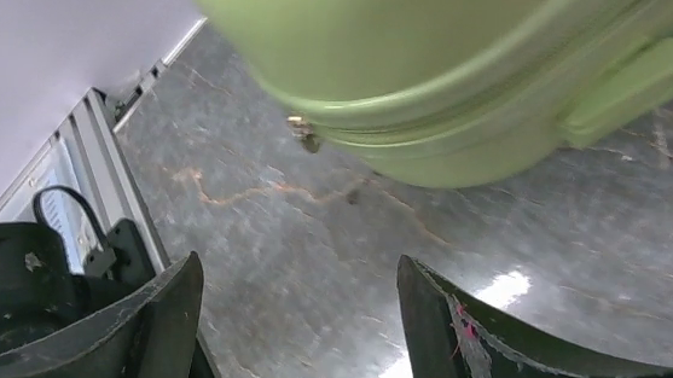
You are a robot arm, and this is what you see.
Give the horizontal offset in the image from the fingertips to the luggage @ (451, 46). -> Right: 4.8 centimetres
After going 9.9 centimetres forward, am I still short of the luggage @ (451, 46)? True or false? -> False
